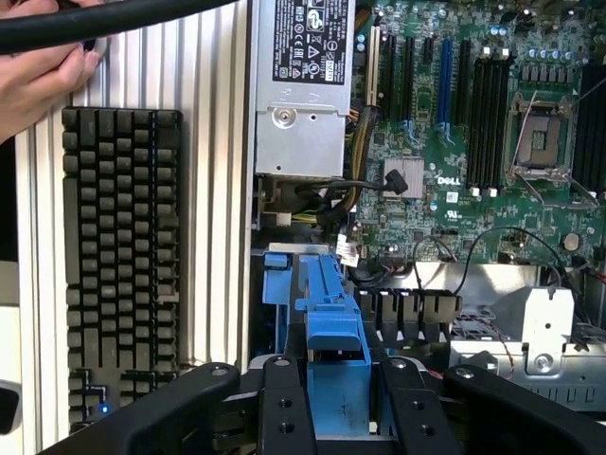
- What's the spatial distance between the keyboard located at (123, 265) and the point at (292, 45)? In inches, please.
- approximately 11.4 inches
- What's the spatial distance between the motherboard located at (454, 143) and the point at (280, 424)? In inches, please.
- approximately 16.0 inches
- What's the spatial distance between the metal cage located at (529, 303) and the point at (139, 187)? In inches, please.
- approximately 16.1 inches
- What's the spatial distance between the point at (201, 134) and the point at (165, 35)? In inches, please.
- approximately 4.6 inches
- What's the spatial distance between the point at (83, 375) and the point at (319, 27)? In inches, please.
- approximately 17.1 inches
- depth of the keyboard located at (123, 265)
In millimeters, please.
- approximately 401 millimeters
